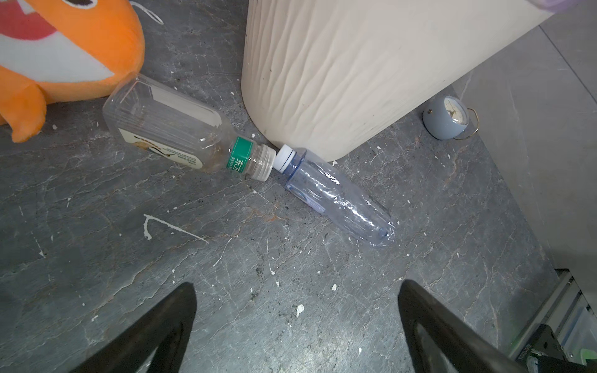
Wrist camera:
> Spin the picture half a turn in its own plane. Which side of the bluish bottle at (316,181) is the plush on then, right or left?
right
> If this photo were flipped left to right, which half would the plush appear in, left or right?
right
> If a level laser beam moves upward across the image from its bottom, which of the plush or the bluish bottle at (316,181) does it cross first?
the bluish bottle
